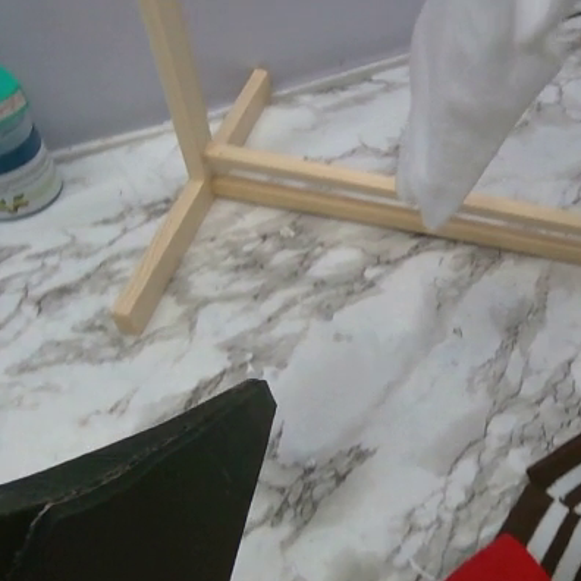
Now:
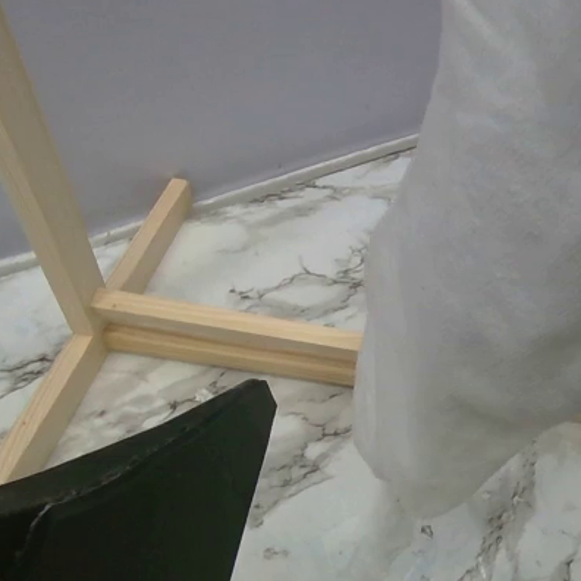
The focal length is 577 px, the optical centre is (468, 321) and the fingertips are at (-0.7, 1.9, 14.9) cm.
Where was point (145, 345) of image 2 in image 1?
[243, 191]
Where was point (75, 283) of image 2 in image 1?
[193, 132]
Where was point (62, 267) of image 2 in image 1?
[185, 114]
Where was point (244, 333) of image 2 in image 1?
[317, 178]
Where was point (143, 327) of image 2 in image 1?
[241, 177]
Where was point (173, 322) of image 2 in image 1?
[266, 168]
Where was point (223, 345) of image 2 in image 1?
[302, 192]
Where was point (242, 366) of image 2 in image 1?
[315, 210]
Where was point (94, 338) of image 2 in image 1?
[205, 183]
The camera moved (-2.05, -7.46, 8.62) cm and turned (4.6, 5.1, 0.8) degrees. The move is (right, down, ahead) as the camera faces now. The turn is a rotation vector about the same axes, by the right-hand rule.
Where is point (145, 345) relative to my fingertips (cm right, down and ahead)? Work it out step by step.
Same point in image 1: (243, 191)
Lens distortion: small
Corrected for the turn = (243, 191) rotated by (-4.6, -5.1, -0.8) degrees = (184, 238)
Disparity in y = 238 − 345 = -107 px
Pixels from centre = 238 − 321 = -83 px
Depth = (focal length × move down − pixels from centre × move ahead) / disparity = (577 × (-7.46) − (-83) × 8.62) / (-107) = (-4304.42 − (-715.46)) / (-107) = -3588.96 / (-107) = 33.5 cm
Right of the camera = (x − centre x) × depth / focal length = (145 − 468) × 33.5 / 577 = -18.8 cm
Down from the camera = (y − centre y) × depth / focal length = (345 − 321) × 33.5 / 577 = 1.4 cm
From the fingertips = (right, down, depth) − fingertips = (-18.8, 1.4, 33.5) − (-0.7, 1.9, 14.9) = (-18.1, -0.5, 18.6) cm
Is that point where the fingertips would close? no
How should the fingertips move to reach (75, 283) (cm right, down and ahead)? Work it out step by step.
Same point in image 1: (193, 132)
Lens distortion: small
Corrected for the turn = (193, 132) rotated by (-4.6, -5.1, -0.8) degrees = (132, 179)
Disparity in y = 179 − 283 = -104 px
Pixels from centre = 179 − 321 = -142 px
Depth = (focal length × move down − pixels from centre × move ahead) / disparity = (577 × (-7.46) − (-142) × 8.62) / (-104) = (-4304.42 − (-1224.04)) / (-104) = -3080.38 / (-104) = 29.6 cm
Right of the camera ≈ -20.4 cm
Down from the camera ≈ -1.9 cm
From the fingertips = (right, down, depth) − fingertips = (-20.4, -1.9, 29.6) − (-0.7, 1.9, 14.9) = (-19.7, -3.8, 14.7) cm
Is that point where the fingertips would close? no
